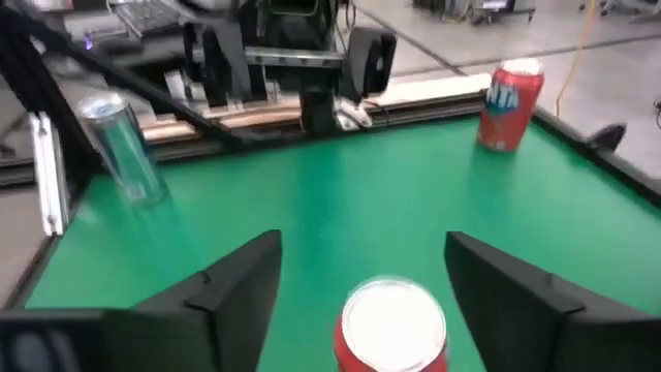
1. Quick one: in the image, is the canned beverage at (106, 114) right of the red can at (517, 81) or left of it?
left
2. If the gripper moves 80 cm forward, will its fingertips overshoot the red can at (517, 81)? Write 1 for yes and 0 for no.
1
